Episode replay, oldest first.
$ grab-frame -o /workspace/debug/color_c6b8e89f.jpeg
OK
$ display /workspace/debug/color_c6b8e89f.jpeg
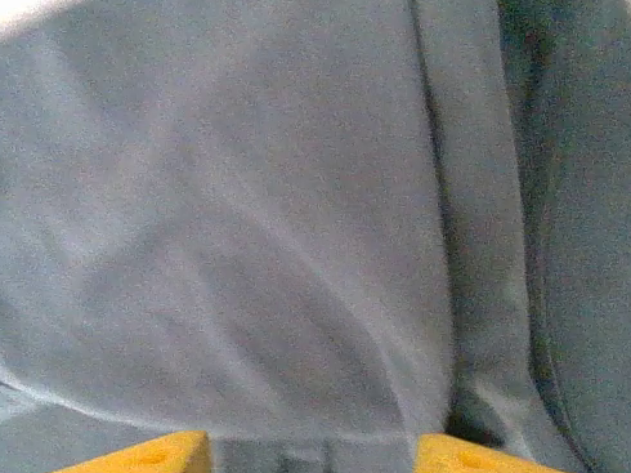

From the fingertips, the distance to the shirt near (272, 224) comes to 8.4 centimetres.
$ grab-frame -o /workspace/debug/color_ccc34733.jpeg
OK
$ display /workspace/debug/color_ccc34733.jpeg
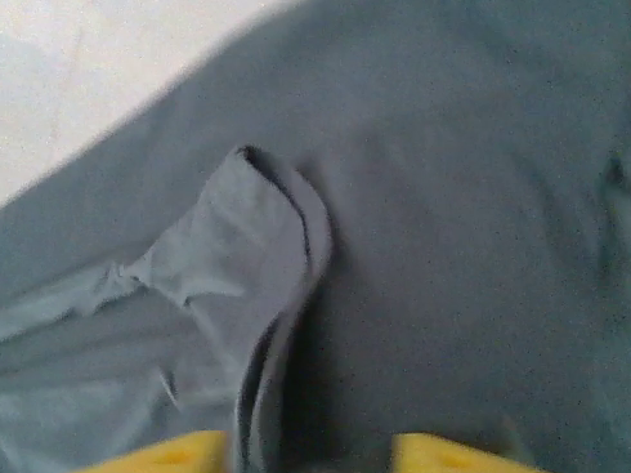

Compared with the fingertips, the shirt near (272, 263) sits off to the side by 1.8 centimetres left.
